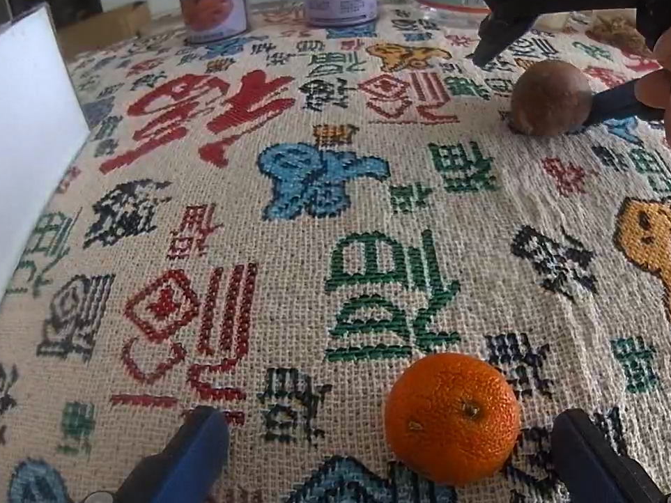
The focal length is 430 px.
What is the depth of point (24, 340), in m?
0.13
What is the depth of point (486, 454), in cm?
9.1
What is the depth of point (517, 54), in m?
0.27
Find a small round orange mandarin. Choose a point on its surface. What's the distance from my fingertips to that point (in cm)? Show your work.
Where the fingertips would meet: at (384, 407), depth ≈ 13.1 cm
Small round orange mandarin: at (451, 414), depth ≈ 9.3 cm
Forward = object depth - fingertip depth = 9.3 - 13.1 = -3.8 cm
Right of the fingertips ≈ 1.5 cm
Down from the fingertips ≈ -0.8 cm
Distance = √(forward² + right² + down²) = √((-3.8)² + 1.5² + (-0.8)²) = 4.2 cm
